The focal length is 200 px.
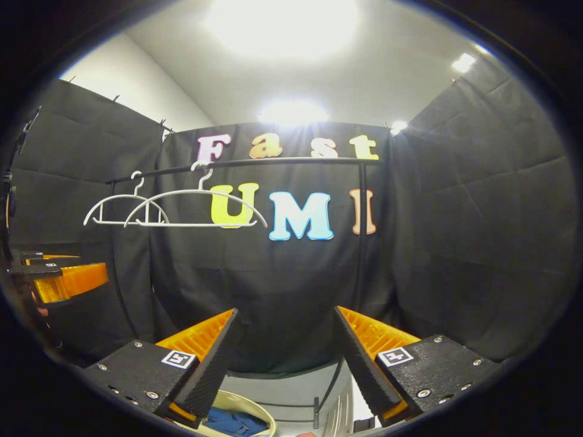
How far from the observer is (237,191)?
1.152m

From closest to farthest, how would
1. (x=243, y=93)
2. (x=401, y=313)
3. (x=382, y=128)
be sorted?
1. (x=401, y=313)
2. (x=382, y=128)
3. (x=243, y=93)

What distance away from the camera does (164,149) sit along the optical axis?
3.966 ft

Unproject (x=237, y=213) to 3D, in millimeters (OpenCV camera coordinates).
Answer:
(-324, -32, 1131)

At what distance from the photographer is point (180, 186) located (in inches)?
45.95

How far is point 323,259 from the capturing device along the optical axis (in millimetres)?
1055

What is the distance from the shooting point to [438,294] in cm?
64.2

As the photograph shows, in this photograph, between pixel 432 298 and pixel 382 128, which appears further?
pixel 382 128

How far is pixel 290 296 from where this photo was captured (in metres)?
0.998

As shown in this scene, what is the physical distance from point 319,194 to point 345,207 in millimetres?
184

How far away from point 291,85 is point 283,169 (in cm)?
178.4

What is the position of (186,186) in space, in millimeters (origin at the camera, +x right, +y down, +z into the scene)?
(-706, -248, 1160)

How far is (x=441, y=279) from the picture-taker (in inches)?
25.74

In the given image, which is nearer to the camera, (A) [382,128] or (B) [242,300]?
(B) [242,300]

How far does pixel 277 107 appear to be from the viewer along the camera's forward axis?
97.52 inches

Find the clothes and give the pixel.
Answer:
[229, 422]

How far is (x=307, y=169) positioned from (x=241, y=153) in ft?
1.521

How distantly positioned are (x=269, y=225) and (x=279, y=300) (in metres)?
0.481
